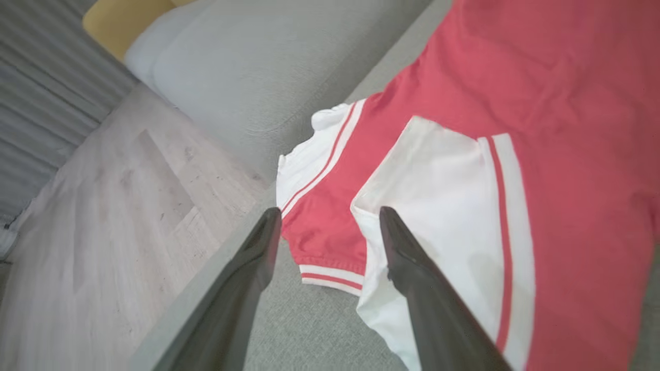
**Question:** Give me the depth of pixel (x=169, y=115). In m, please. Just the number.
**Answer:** 1.638

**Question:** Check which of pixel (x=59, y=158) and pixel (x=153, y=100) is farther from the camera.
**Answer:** pixel (x=59, y=158)

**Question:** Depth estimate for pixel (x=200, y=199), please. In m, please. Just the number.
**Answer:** 1.002

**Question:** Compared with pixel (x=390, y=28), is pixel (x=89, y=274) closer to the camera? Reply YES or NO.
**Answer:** NO

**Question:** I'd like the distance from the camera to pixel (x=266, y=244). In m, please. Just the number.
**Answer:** 0.082

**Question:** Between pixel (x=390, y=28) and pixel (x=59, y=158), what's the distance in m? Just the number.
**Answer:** 3.463

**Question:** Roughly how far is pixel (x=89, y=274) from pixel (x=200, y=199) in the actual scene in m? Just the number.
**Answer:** 0.694

